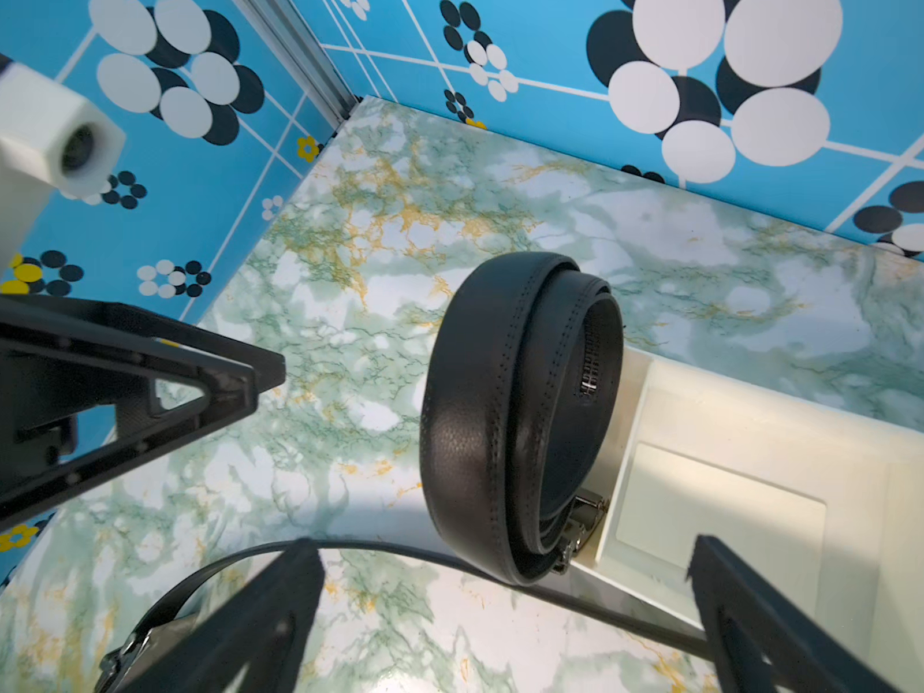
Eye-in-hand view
Euclidean distance to the belt at pixel (529, 342) from fingertips: 6.9 centimetres
